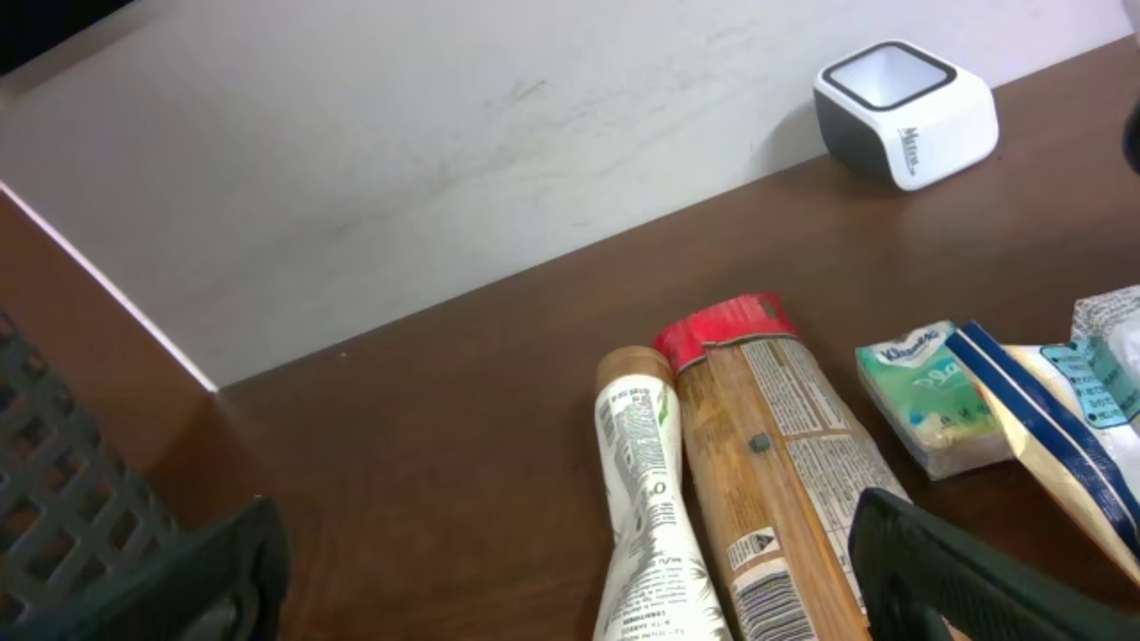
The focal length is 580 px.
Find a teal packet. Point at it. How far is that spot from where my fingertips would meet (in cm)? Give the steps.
Where the fingertips would meet: at (566, 526), depth: about 9.5 cm
Teal packet: at (916, 381), depth: about 27.2 cm
Ahead = object depth - fingertip depth = 27.2 - 9.5 = 17.7 cm
Right of the fingertips: about 16.4 cm
Down from the fingertips: about -0.5 cm
Total distance = sqrt(ahead^2 + right^2 + down^2) = sqrt(17.7^2 + 16.4^2 + (-0.5)^2) = 24.1 cm
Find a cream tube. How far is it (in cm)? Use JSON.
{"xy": [659, 597], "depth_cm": 22.0}
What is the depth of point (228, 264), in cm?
65.8
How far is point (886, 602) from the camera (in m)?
0.087
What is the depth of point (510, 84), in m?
0.553
